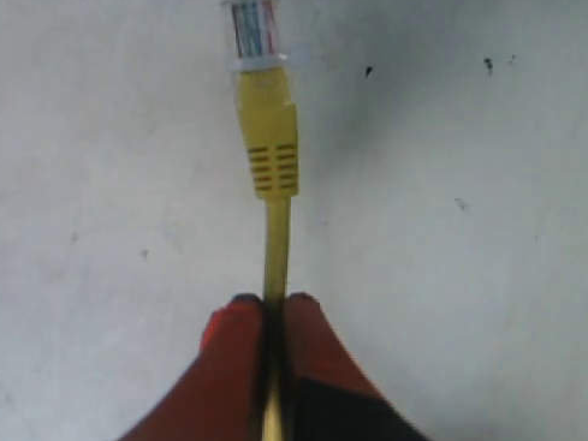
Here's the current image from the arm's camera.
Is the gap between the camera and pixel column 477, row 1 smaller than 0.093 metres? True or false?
false

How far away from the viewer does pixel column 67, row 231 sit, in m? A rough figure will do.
0.15 metres

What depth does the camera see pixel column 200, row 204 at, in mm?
157 millimetres

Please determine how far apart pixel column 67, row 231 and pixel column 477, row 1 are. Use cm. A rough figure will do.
12 centimetres

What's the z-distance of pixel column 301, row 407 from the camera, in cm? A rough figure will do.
8 centimetres

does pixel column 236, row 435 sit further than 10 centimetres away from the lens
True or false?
false

